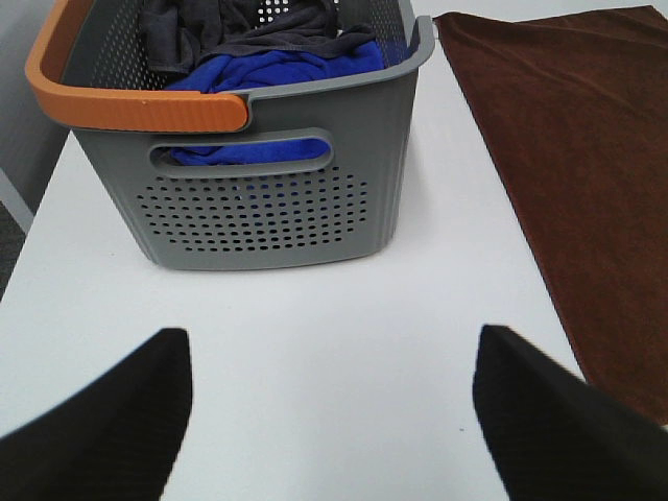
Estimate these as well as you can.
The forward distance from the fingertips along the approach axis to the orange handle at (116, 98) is 21 cm.
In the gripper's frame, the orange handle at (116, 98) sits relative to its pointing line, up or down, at 4 cm up.
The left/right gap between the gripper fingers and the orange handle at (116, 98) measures 12 cm left.
